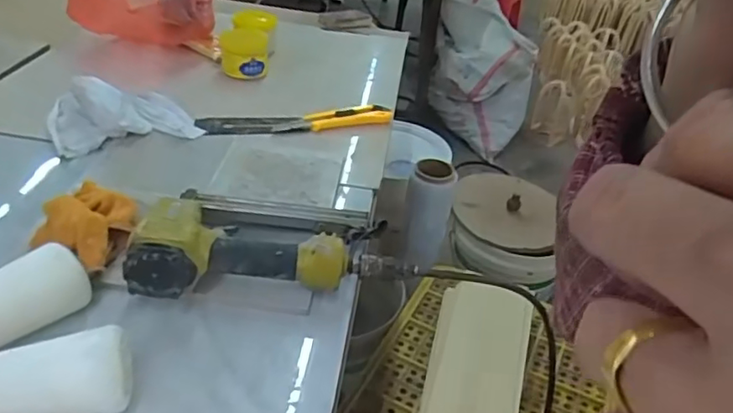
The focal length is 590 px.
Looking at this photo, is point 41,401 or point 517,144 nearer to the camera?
point 41,401

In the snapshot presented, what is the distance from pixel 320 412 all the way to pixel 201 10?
0.765 metres

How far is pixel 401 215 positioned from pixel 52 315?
98.1cm

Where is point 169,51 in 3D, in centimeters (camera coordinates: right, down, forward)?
(-34.8, -27.4, 103.8)

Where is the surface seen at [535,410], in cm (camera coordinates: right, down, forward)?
(28.0, 33.9, 97.2)

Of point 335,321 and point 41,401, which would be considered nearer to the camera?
point 41,401

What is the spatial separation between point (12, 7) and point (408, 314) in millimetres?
1309

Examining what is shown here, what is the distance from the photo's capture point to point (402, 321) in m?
1.108

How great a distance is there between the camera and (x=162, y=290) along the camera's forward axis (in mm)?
517

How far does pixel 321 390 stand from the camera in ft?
1.618

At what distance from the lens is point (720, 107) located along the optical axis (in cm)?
9.8

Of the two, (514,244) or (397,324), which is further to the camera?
(514,244)

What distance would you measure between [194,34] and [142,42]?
0.090 meters

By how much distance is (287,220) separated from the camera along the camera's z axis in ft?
2.076

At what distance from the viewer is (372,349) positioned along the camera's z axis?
1.125m

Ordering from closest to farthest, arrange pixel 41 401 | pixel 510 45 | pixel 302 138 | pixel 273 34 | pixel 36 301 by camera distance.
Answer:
1. pixel 41 401
2. pixel 36 301
3. pixel 302 138
4. pixel 273 34
5. pixel 510 45

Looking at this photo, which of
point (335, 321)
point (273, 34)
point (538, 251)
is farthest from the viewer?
point (538, 251)

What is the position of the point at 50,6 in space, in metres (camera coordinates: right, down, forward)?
(-0.824, -0.522, 1.531)

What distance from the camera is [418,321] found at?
3.660 feet

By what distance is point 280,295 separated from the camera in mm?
561

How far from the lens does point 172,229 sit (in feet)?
1.715

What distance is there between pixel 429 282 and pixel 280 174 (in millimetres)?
549

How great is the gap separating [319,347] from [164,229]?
0.570ft
